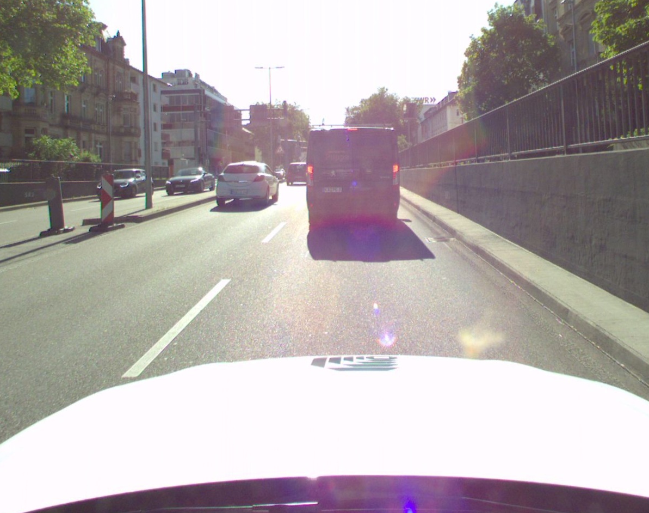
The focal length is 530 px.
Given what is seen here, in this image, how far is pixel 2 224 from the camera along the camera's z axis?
51.2ft

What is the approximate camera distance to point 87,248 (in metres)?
9.49

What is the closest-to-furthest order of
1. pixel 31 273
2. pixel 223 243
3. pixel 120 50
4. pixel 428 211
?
pixel 31 273, pixel 223 243, pixel 428 211, pixel 120 50

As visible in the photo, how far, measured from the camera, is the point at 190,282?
6.83 meters

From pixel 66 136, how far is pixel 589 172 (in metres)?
53.9

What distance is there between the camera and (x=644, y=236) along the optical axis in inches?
176

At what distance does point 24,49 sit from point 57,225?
55.1 ft

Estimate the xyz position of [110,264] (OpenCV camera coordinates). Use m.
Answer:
(-3.09, 0.07, 7.99)

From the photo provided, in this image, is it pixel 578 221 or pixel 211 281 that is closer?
pixel 578 221

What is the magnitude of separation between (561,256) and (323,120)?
6.33m

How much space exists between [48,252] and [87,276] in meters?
2.42

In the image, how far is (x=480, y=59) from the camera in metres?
38.2

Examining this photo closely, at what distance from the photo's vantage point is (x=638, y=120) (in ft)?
16.1

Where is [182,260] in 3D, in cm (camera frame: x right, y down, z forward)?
(-212, 2, 821)

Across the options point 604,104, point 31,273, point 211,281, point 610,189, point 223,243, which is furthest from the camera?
point 223,243

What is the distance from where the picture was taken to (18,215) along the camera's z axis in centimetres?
1880

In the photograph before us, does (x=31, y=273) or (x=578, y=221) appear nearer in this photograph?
(x=578, y=221)

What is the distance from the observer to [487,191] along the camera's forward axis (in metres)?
9.57

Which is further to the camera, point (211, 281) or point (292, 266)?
point (292, 266)

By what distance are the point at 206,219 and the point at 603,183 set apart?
33.4ft

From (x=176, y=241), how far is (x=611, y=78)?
25.3ft

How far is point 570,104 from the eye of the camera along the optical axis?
6.39 m

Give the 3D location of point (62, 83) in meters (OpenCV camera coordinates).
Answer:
(-14.61, -9.54, 28.90)
